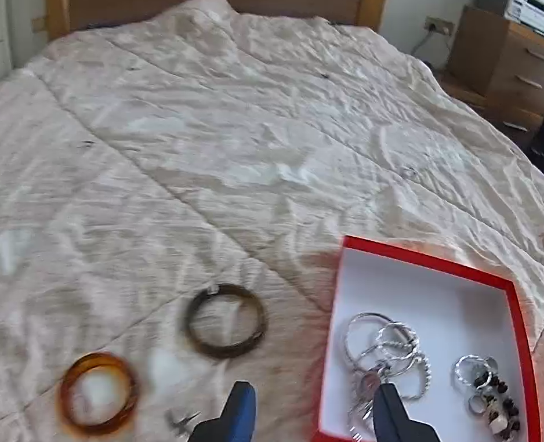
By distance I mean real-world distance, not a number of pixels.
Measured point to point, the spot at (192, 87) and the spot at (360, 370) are 71.3 centimetres apart.
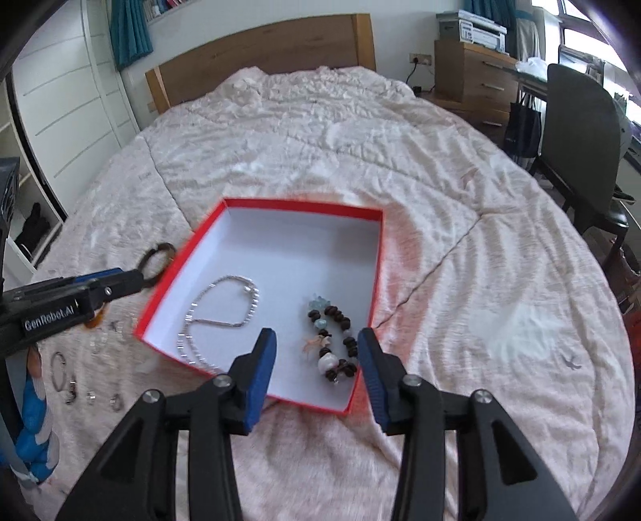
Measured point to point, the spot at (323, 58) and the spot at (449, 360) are 169.0 centimetres apart.
